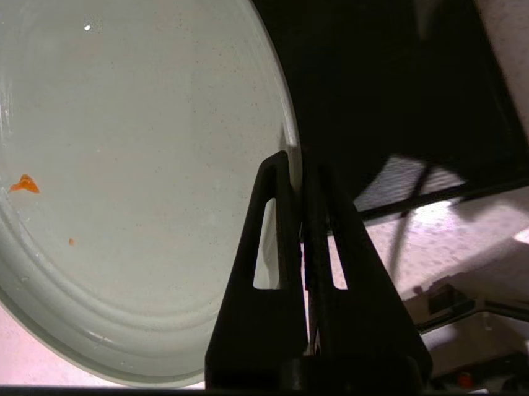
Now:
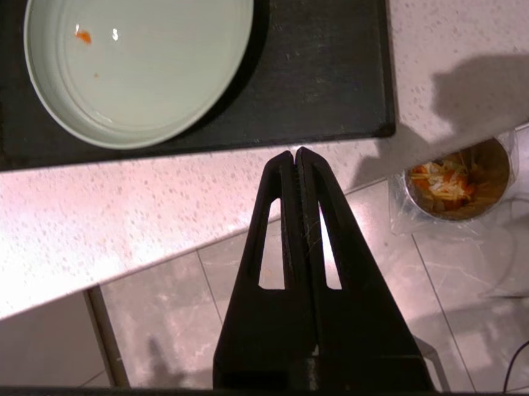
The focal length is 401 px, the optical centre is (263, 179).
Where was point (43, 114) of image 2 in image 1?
hidden
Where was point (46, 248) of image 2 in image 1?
hidden
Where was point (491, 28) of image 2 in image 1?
out of view
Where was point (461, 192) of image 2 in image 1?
out of view
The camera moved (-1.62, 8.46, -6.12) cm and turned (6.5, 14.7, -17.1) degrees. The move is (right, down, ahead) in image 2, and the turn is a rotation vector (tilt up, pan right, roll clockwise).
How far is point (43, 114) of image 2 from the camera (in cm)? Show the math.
In image 1: hidden, so can't triangulate
Depth ≈ 35.6 cm
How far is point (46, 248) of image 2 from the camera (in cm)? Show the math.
In image 1: hidden, so can't triangulate
Depth ≈ 34.8 cm
